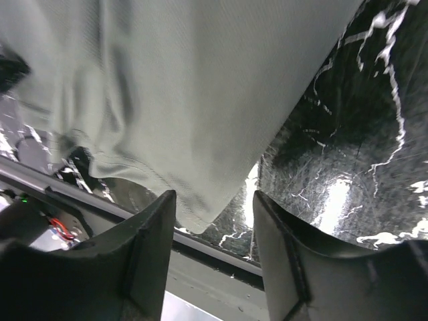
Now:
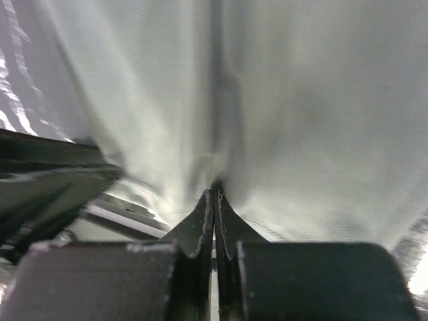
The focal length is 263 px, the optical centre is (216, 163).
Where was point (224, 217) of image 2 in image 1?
on the gripper
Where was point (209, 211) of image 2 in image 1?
on the gripper
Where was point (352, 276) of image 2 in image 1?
on the gripper
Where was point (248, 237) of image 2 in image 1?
on the gripper
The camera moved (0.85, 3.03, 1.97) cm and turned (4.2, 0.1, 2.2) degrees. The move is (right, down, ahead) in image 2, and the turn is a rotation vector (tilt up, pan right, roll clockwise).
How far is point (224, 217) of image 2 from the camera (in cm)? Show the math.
Match in image 1: it moves with the camera, so can't triangulate
Depth ≈ 10.3 cm
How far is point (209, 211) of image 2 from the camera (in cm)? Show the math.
Match in image 1: it moves with the camera, so can't triangulate
Depth ≈ 11.0 cm
